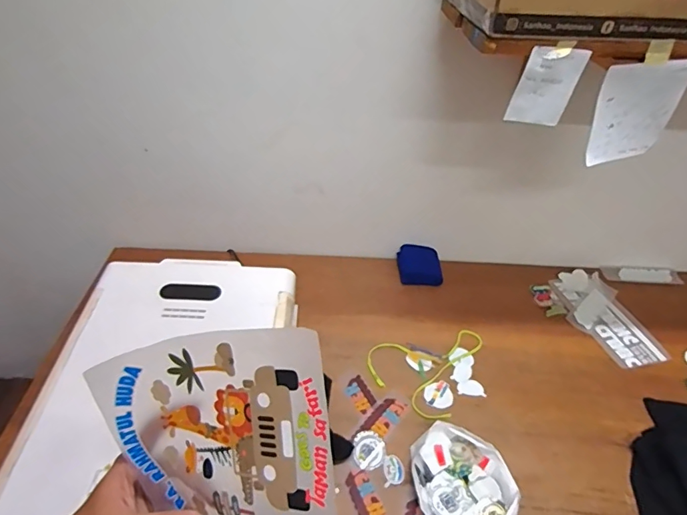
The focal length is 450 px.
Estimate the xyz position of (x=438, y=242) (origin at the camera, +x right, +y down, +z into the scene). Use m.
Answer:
(0.258, -0.041, 1.254)

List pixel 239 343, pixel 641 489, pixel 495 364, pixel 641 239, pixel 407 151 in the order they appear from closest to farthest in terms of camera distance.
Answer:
pixel 239 343, pixel 641 489, pixel 495 364, pixel 407 151, pixel 641 239

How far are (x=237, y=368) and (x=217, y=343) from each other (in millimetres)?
24

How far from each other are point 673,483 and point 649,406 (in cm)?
18.3

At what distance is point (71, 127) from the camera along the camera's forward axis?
111.5 centimetres

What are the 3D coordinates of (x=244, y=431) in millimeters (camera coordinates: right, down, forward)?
(-77, 133, 336)

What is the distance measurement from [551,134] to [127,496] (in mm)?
1070

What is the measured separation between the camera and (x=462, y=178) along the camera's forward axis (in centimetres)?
115.4

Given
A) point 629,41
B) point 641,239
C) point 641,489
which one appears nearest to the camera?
point 629,41

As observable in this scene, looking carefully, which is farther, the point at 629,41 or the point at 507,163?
the point at 507,163

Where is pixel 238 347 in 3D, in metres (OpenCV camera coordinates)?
(-0.080, 0.068, 0.332)

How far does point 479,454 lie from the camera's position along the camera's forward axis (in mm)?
839

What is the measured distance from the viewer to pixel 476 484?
2.647ft

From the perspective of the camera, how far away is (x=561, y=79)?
651 millimetres

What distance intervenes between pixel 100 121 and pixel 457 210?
3.162 ft

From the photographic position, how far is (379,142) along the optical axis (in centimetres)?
113.4

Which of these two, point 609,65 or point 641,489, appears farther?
point 641,489

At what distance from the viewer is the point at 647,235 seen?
1.254 metres

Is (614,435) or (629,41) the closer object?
(629,41)

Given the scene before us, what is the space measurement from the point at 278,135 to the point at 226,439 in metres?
0.884

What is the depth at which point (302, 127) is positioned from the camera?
109.0 centimetres

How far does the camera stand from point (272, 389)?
1.065 feet

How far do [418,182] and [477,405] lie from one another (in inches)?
21.99
